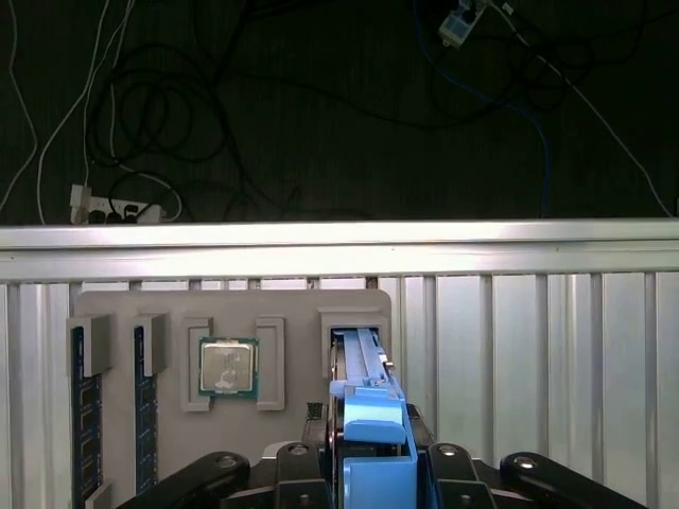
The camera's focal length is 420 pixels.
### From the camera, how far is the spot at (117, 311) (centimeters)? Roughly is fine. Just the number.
27

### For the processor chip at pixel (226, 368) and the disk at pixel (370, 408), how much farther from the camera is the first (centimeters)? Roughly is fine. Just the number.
14

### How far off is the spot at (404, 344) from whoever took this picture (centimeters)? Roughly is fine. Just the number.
29

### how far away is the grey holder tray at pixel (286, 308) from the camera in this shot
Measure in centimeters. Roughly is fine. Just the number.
28

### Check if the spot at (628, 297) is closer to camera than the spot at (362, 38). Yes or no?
yes

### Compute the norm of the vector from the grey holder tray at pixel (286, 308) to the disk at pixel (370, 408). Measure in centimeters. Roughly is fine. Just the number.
16

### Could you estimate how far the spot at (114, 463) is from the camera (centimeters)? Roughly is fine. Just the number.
27

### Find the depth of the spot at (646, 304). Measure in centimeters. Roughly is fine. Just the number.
30

